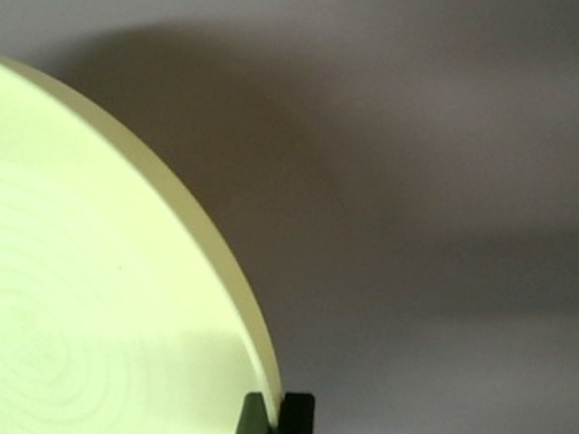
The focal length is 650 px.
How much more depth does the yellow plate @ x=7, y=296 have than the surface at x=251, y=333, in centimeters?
4.4 centimetres
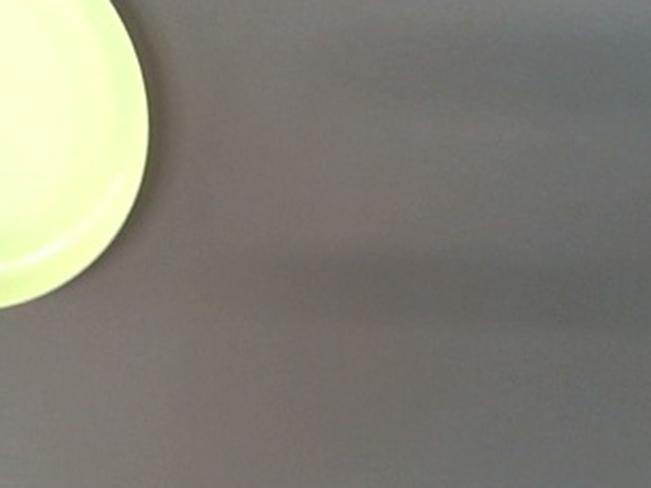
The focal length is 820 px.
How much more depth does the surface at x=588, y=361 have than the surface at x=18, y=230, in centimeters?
7.2 centimetres
